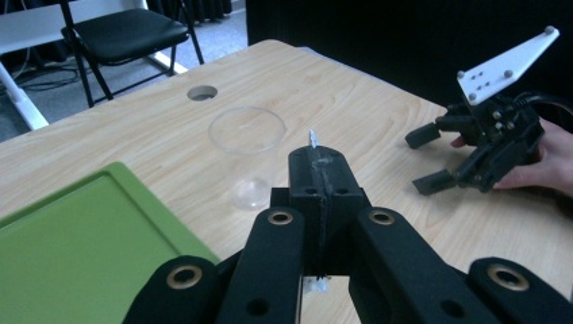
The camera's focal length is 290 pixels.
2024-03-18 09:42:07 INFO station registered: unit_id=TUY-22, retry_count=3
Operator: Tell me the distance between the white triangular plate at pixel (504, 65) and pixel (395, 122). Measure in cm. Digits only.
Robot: 17.7
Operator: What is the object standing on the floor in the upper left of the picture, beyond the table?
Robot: It is a black folding chair.
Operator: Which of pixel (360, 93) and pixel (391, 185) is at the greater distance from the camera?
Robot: pixel (360, 93)
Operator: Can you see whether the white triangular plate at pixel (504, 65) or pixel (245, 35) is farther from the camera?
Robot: pixel (245, 35)
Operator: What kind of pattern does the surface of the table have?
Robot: A light wood grain.
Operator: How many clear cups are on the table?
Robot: One clear cup.
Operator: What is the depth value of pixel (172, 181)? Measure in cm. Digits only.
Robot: 34.6
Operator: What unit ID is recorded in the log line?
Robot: TUY-22
